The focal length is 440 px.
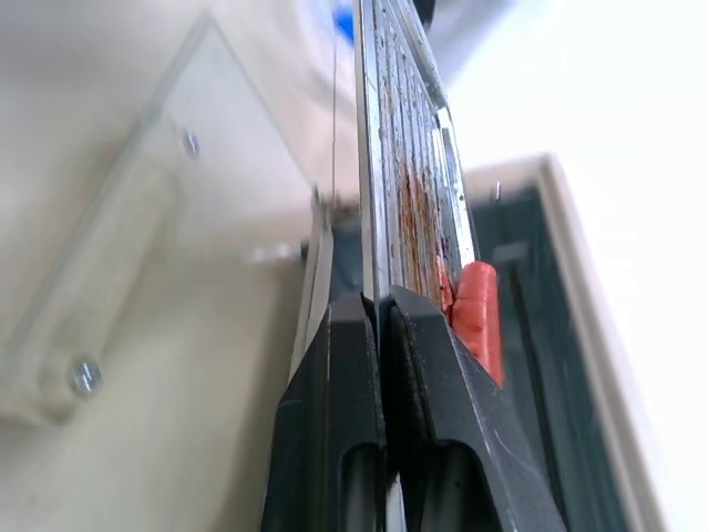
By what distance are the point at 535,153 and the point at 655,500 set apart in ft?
0.603

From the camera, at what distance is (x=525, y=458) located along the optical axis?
5.8cm

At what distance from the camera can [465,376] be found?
0.064 metres

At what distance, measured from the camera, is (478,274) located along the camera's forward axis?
0.163 meters

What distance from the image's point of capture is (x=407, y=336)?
0.070 meters

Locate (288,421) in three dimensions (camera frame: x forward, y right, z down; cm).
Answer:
(6.0, -0.8, 2.2)

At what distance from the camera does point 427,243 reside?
15.3 cm

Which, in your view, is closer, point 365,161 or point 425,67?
point 365,161

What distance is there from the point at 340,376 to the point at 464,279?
0.110m

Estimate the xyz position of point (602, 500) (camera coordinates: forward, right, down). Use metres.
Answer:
(0.172, 0.101, 0.093)

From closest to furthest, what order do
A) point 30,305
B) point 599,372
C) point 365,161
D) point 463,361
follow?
point 463,361
point 365,161
point 30,305
point 599,372

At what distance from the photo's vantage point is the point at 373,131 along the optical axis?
0.101 meters

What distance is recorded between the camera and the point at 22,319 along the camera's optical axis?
0.132 metres

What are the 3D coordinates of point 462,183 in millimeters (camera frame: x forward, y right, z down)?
(225, 58, -42)

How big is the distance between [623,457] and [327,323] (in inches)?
6.20

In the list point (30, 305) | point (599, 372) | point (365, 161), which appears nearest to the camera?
point (365, 161)

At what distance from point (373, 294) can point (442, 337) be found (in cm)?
1.8

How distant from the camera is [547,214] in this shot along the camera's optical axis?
0.238 m

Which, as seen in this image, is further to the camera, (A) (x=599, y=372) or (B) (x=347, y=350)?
(A) (x=599, y=372)

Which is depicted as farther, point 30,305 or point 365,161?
point 30,305

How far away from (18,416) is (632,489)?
0.209 m

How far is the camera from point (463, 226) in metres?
0.207
